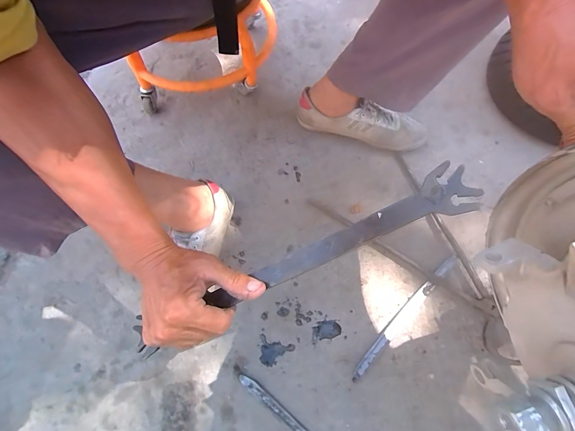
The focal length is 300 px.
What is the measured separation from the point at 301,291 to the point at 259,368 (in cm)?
14.3

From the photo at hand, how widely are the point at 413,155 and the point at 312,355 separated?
443mm

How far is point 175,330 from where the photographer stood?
0.914 ft

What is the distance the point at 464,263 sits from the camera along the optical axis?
0.533m

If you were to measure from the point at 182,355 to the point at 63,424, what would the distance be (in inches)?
7.68

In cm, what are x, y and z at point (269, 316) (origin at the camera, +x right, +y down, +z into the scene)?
(-3.1, 17.7, 51.5)

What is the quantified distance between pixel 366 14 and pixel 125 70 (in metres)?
0.634

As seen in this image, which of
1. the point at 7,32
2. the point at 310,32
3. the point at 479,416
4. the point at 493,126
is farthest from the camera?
the point at 310,32

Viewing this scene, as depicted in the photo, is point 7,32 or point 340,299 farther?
point 340,299

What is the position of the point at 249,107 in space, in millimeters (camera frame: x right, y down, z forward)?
(-88, -248, 679)

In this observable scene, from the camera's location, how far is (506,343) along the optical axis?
49.8cm

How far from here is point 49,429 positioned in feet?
1.461

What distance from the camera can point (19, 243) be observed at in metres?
0.352

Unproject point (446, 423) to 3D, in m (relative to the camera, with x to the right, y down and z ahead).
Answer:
(0.244, 0.319, 0.454)

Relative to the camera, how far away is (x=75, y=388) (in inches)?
18.29

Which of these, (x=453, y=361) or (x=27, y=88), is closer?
(x=27, y=88)

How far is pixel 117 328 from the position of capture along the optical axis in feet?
1.659

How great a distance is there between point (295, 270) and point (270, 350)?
0.891ft

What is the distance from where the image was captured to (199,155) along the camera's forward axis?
634 mm

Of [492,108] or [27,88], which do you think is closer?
[27,88]

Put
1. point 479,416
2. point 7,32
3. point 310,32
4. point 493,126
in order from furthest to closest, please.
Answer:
point 310,32 > point 493,126 > point 479,416 > point 7,32

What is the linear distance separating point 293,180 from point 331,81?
20.1 centimetres

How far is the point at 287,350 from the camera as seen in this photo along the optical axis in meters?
0.498
